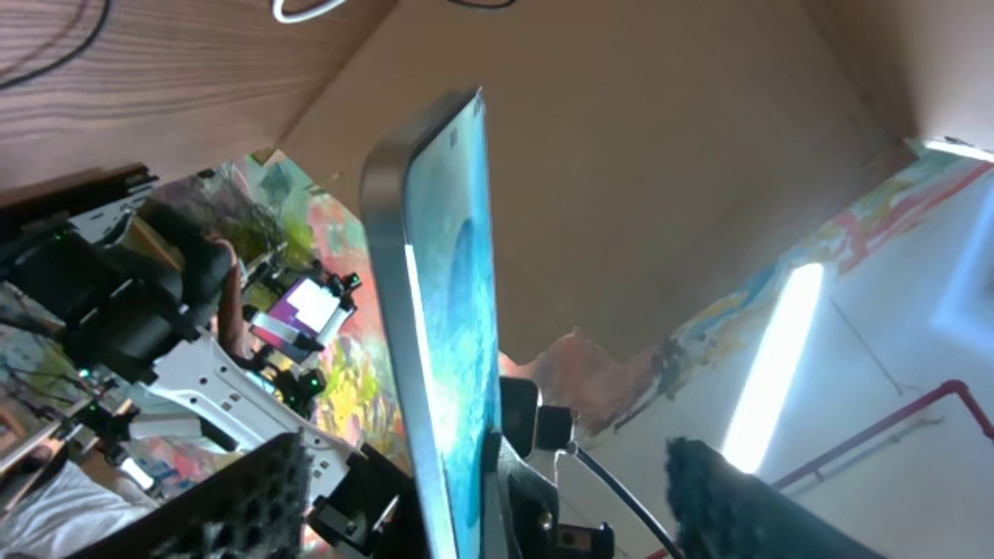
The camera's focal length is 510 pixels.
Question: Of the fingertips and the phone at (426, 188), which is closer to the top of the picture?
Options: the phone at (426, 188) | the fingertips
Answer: the phone at (426, 188)

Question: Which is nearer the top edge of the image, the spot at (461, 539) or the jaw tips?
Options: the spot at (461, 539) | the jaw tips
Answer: the jaw tips

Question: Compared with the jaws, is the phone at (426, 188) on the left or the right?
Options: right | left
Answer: left

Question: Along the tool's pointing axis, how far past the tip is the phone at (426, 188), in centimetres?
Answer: 1.4 centimetres

